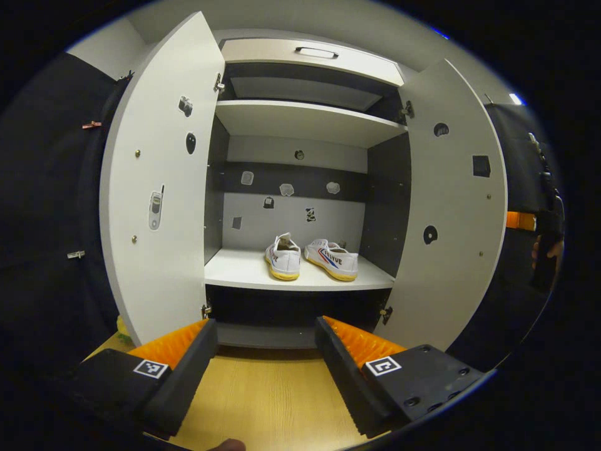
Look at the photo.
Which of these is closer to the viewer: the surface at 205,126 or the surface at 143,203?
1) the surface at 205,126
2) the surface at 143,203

2

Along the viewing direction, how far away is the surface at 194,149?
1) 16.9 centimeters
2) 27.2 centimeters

2

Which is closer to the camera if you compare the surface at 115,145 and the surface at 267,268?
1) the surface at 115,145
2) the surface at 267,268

1

